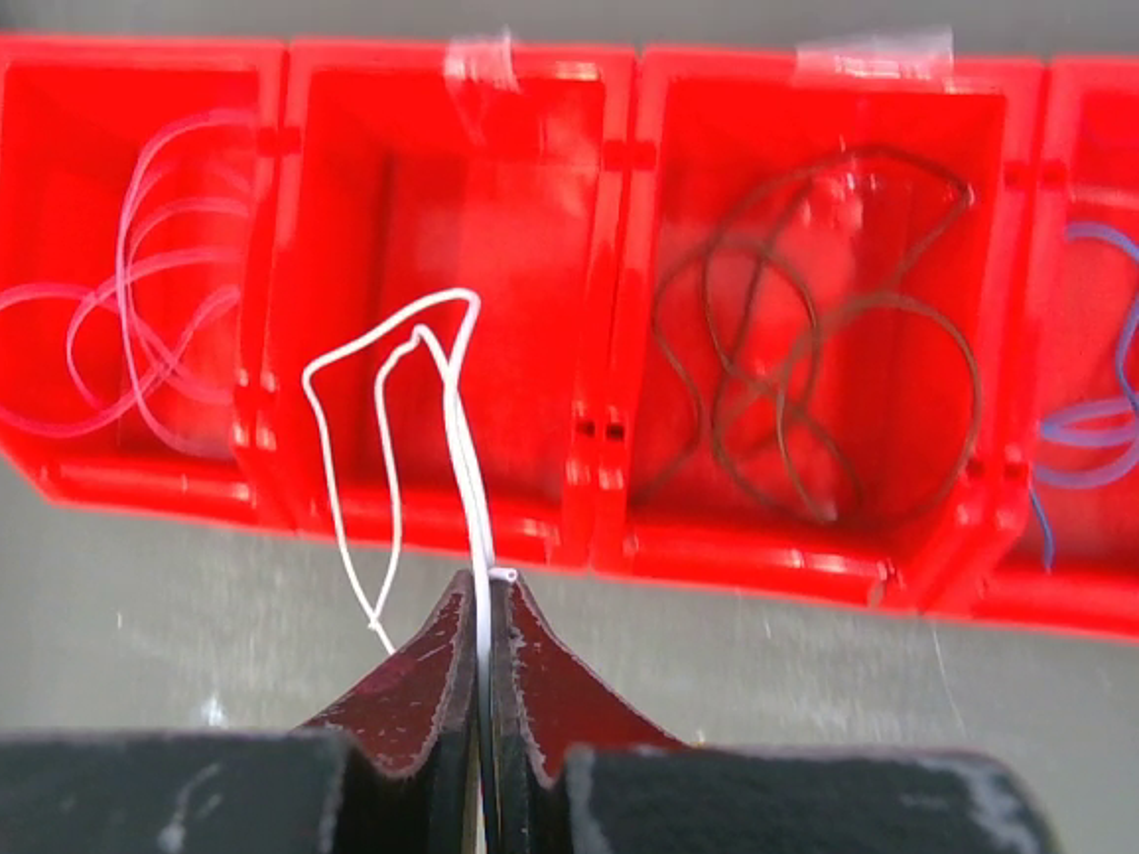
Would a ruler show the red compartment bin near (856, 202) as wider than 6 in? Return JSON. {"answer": false}
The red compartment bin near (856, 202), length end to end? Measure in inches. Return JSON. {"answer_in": 6.8}
